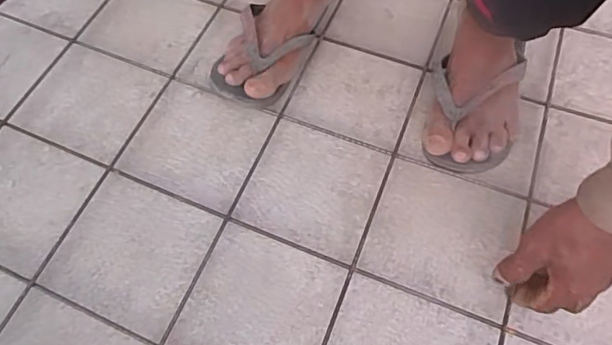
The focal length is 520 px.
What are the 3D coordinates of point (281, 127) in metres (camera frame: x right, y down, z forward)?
(-0.033, -0.055, 0.639)

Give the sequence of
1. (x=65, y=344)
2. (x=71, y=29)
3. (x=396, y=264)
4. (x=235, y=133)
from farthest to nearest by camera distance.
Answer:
(x=71, y=29), (x=235, y=133), (x=396, y=264), (x=65, y=344)

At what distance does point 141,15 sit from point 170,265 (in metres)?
0.405

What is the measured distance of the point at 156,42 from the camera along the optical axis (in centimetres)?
71.9

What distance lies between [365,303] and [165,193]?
250mm

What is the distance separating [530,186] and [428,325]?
205 mm

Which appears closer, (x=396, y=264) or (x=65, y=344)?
(x=65, y=344)

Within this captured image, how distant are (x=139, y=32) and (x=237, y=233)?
35.9 cm

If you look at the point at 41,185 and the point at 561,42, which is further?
the point at 561,42

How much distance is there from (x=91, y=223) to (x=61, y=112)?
0.177m

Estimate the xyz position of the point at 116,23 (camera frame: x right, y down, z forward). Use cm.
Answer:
(-28.1, -22.0, 73.8)

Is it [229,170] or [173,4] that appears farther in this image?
[173,4]

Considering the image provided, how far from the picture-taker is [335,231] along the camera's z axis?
0.579 m

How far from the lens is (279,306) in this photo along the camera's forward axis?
534 millimetres

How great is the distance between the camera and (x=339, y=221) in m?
0.586

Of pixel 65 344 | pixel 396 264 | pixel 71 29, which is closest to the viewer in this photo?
pixel 65 344

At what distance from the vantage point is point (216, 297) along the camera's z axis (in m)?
0.529

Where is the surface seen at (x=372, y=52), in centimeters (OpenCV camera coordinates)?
(8.6, -16.4, 72.2)

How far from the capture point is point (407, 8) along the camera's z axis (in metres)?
0.774

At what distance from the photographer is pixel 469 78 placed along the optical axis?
0.626 metres

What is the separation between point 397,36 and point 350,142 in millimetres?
203

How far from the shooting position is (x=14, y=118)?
609 millimetres

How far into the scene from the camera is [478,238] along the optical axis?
58.6cm
